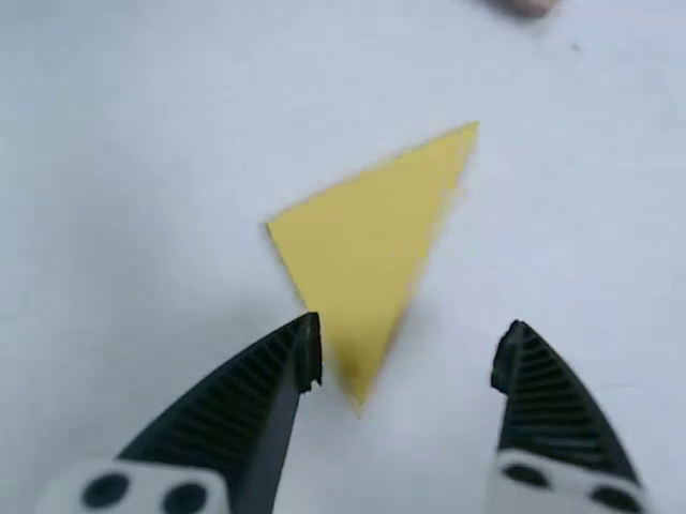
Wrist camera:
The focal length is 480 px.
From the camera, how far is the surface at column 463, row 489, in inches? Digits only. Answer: 7.1
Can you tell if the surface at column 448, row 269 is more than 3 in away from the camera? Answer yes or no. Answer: Yes
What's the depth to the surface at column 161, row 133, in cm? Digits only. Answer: 15.4
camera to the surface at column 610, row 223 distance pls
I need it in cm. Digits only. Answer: 15.6
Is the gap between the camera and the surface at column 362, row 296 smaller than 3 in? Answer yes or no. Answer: No
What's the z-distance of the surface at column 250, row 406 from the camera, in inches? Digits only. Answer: 3.7
